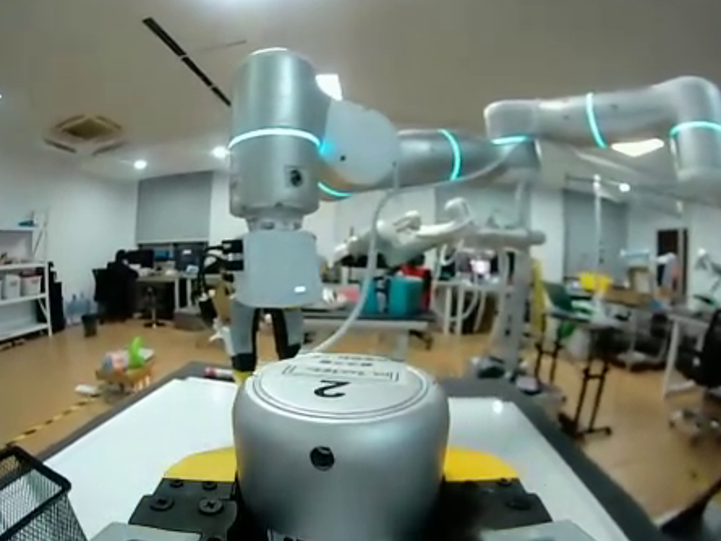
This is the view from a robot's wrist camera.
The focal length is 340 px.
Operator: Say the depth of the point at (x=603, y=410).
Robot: About 6.5 feet.
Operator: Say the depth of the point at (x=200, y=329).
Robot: About 13.6 feet.
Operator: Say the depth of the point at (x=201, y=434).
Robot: About 1.2 feet.
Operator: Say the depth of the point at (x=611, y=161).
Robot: About 11.7 feet.
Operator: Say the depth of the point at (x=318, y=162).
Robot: About 1.2 feet.
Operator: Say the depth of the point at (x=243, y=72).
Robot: About 1.0 feet.
